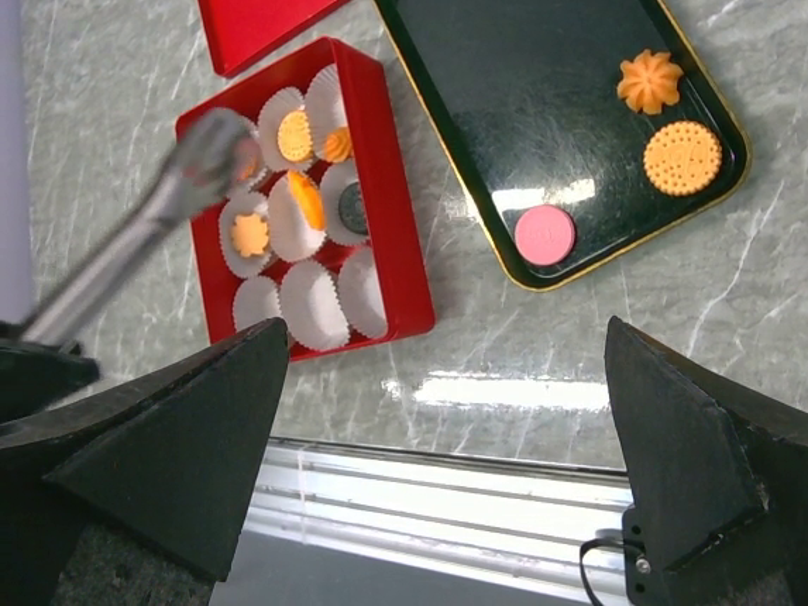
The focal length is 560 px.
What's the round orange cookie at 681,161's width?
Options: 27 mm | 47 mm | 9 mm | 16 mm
47 mm
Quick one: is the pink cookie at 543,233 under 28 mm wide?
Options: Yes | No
No
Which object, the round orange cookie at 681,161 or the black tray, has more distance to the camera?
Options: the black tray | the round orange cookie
the black tray
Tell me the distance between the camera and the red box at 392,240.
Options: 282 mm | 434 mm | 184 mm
434 mm
